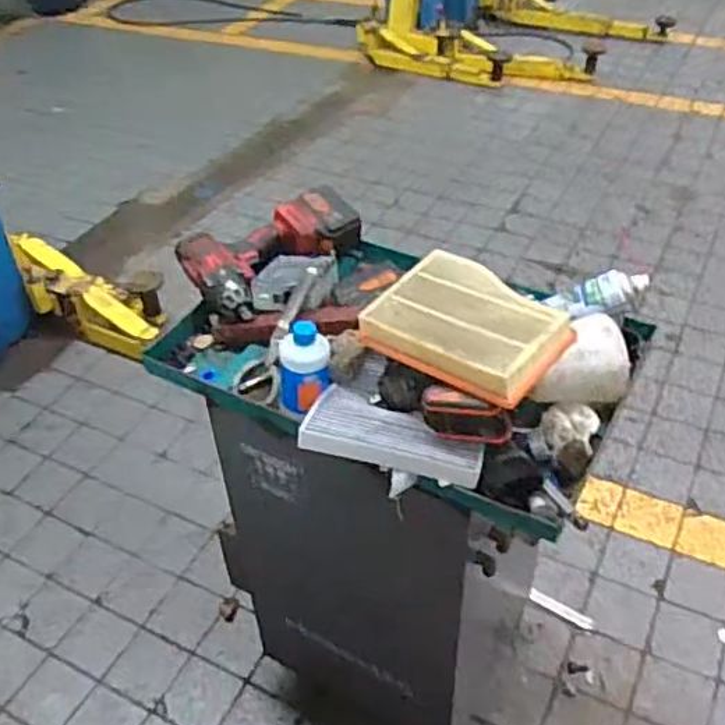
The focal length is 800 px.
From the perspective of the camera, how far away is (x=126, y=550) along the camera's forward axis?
81.21 inches

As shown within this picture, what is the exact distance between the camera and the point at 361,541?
57.51 inches

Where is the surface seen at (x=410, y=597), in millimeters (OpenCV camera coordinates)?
(87, 426, 1440)

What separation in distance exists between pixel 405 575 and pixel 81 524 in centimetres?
111.7

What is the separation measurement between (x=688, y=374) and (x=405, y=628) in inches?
56.22

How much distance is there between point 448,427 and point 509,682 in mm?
958

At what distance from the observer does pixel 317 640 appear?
1.547m

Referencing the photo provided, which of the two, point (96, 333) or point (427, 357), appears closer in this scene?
point (427, 357)

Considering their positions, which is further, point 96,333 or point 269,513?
point 96,333

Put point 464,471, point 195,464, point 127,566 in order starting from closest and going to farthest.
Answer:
point 464,471
point 127,566
point 195,464

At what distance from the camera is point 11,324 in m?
2.609

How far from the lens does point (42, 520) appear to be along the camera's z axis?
2.168 meters

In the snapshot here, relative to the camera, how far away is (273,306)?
124.7 cm

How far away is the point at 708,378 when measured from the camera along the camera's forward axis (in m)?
2.454

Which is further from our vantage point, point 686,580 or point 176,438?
point 176,438

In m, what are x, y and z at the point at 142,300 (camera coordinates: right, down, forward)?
(-0.751, -0.212, 2.712)

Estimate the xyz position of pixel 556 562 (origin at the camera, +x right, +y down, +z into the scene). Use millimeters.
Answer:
(468, 482, 1922)

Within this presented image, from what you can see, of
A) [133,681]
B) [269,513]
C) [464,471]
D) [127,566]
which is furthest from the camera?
[127,566]

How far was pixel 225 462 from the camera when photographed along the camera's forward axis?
4.337ft

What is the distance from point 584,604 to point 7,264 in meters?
2.043

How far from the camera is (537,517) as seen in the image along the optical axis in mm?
990

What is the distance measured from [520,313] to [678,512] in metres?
1.296

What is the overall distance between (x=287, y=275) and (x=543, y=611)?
1.072 m
